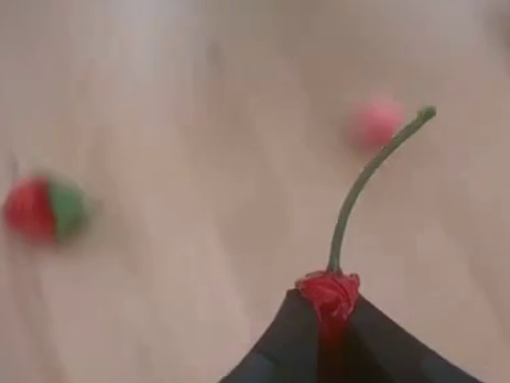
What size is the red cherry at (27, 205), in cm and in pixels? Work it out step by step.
True span ≈ 3.0 cm
Opposite edges: (25, 180), (30, 238)
Apparent span = √((30 − 25)² + (238 − 180)²) = 58 px
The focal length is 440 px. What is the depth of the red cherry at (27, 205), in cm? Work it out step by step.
Depth = focal length × true span ÷ apparent span = 440 × 3.0 ÷ 58 = 22.8 cm
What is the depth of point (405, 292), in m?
0.27
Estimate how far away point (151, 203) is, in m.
0.26
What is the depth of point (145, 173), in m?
0.27
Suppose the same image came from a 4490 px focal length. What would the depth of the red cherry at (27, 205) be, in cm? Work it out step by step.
Depth = focal length × true span ÷ apparent span = 4490 × 3.0 ÷ 58 = 232.2 cm
